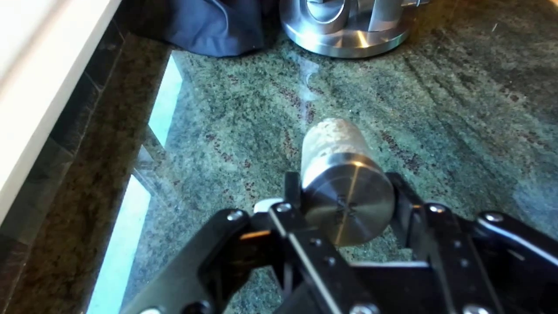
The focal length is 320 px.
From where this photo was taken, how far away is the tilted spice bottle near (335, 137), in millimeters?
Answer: 169
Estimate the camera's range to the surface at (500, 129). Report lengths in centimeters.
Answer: 35
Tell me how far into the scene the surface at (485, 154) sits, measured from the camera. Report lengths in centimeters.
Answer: 34
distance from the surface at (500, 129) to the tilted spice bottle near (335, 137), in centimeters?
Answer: 28
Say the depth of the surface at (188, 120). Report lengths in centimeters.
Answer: 40
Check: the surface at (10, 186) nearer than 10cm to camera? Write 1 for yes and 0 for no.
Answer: 0
